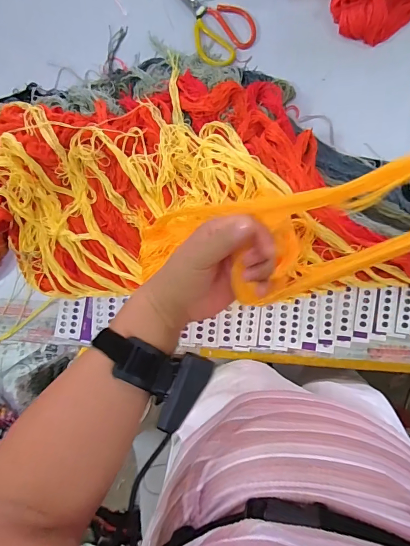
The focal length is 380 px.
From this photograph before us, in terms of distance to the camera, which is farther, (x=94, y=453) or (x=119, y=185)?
(x=119, y=185)

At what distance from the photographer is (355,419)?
0.386 metres

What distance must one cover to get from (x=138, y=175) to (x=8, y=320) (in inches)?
15.56

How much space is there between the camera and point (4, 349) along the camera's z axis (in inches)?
52.27

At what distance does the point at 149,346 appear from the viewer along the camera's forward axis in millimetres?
332

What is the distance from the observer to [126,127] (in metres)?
0.633

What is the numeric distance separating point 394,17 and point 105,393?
2.414 ft

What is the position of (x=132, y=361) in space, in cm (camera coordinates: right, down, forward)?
(-6.0, 7.3, 31.2)

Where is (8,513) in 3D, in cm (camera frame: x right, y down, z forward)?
(-13.0, 15.9, 25.3)

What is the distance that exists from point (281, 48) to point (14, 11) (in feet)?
1.754

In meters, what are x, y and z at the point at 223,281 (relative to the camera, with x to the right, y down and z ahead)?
(0.017, 0.007, 0.363)

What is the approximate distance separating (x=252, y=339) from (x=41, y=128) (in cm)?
51.6

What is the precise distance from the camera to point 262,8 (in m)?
0.655

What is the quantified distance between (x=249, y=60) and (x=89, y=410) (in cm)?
64.2

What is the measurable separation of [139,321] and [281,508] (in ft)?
0.577

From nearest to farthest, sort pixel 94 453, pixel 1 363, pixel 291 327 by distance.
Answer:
pixel 94 453 < pixel 291 327 < pixel 1 363

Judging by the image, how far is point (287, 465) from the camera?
31.3cm

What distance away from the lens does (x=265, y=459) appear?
322mm

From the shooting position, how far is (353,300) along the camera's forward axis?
65.9 cm

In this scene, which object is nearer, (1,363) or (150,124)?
(150,124)

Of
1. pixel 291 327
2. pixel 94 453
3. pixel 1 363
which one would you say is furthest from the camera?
pixel 1 363

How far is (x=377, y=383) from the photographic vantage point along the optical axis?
49.84 inches

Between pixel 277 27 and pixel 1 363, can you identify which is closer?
pixel 277 27
